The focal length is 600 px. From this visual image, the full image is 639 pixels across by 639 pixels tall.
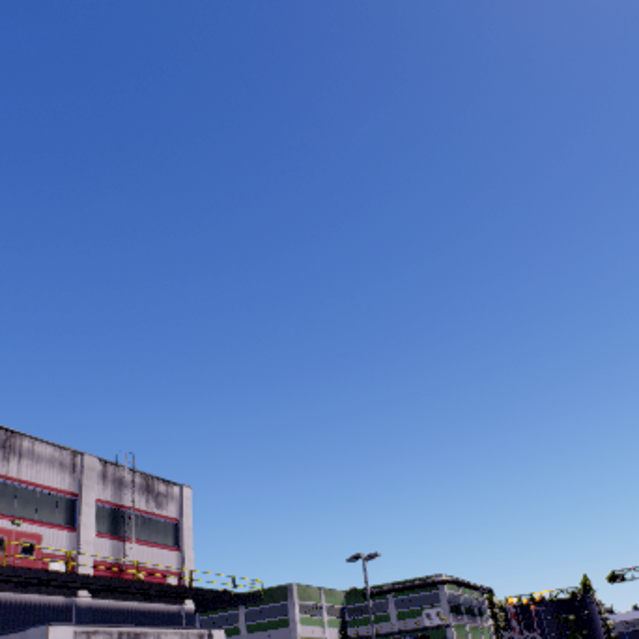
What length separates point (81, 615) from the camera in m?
26.6

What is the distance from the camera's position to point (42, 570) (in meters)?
22.6

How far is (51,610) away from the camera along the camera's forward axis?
1007 inches

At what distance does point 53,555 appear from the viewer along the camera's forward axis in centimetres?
2690

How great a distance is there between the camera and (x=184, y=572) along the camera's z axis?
3399cm

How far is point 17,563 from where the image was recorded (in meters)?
25.1

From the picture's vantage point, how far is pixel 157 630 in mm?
20488

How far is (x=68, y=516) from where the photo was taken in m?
28.8

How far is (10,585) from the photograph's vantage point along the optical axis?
2420 centimetres
